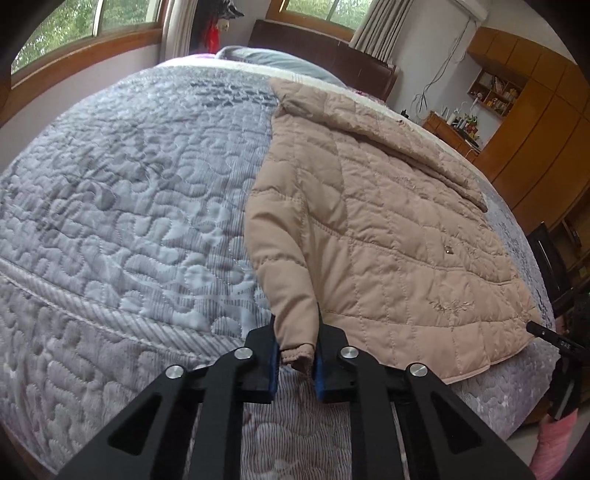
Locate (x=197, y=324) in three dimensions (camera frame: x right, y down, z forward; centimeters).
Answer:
(-6.2, 4.7, 13.0)

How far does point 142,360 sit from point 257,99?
43.3 centimetres

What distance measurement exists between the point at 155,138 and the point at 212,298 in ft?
0.71

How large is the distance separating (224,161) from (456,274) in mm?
282

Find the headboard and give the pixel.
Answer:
(332, 54)

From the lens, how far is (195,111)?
10.67 inches

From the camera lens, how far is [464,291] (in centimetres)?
19.3

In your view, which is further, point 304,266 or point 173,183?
point 173,183

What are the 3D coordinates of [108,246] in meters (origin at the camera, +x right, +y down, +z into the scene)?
(-0.144, -0.004, 0.132)

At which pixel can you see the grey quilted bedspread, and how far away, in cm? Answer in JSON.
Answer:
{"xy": [129, 184], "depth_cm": 16.7}

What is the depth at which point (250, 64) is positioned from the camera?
22.57 inches

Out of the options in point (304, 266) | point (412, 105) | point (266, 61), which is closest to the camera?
point (304, 266)

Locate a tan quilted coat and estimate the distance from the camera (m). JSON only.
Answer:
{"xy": [387, 221], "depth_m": 0.210}

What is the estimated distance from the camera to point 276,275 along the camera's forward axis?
0.12 meters

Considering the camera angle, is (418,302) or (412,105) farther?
(412,105)

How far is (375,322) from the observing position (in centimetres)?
14.7

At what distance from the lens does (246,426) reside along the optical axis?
101mm

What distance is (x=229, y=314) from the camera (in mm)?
143

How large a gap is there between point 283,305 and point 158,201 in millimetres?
148

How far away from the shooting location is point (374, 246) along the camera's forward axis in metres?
0.19
